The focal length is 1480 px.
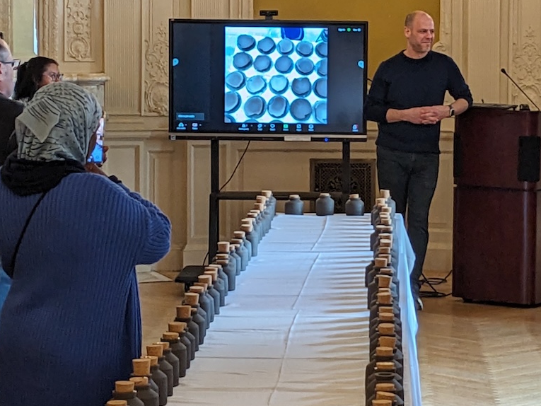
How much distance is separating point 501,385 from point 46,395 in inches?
143

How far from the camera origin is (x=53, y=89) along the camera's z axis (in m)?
3.90

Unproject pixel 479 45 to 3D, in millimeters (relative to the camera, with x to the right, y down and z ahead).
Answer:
(1445, -1092, 10214)

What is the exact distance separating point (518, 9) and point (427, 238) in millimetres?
1996

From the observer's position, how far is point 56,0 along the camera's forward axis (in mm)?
10106

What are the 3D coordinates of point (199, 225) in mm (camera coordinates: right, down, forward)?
(-498, 156, 10478)

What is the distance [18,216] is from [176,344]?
0.64 meters

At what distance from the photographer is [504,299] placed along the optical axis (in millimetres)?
9132

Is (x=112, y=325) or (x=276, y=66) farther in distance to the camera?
(x=276, y=66)

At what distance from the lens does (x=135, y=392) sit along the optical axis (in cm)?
295

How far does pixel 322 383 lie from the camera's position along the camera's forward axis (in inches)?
131

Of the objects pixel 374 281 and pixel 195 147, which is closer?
pixel 374 281

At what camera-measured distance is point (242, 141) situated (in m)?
10.3

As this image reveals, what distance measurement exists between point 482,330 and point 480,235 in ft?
3.12

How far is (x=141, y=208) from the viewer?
12.4ft

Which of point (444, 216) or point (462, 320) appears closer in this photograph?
point (462, 320)

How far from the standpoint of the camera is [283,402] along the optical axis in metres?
3.16

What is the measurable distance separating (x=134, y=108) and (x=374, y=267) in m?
6.06

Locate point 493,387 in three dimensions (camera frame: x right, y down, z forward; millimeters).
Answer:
(1058, 877, 6986)

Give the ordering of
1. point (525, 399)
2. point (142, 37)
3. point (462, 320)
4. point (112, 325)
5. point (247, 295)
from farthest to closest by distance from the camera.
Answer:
1. point (142, 37)
2. point (462, 320)
3. point (525, 399)
4. point (247, 295)
5. point (112, 325)

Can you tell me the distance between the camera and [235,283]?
4.63 meters

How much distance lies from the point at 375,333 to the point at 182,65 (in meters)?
6.25

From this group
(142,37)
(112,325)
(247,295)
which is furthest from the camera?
(142,37)
